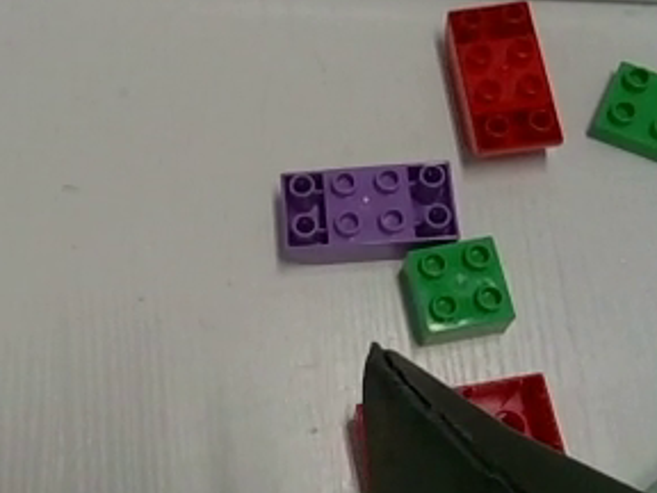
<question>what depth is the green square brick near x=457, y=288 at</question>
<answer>32.9 centimetres.</answer>
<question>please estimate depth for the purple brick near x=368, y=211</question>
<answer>33.9 centimetres.</answer>
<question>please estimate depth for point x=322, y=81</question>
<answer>38.1 centimetres.</answer>
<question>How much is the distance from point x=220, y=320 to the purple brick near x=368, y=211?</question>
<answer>6.9 centimetres.</answer>
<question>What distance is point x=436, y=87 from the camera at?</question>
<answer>38.0 centimetres.</answer>
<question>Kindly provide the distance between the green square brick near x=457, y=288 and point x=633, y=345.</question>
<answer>6.8 centimetres.</answer>
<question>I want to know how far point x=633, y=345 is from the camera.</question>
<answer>34.3 centimetres.</answer>
